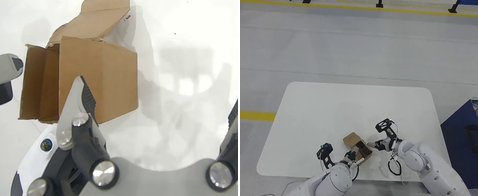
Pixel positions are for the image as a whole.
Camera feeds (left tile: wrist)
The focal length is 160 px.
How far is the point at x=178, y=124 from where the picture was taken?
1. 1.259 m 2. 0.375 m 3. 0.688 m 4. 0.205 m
4
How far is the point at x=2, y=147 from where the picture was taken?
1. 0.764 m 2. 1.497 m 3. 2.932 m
2
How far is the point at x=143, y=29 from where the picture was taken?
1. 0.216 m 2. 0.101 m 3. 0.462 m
1
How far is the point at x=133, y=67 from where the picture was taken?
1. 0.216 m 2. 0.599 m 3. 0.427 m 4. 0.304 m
1
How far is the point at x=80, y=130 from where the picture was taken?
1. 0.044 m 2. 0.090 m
2
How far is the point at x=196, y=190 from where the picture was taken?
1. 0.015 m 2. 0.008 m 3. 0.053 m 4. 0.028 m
3
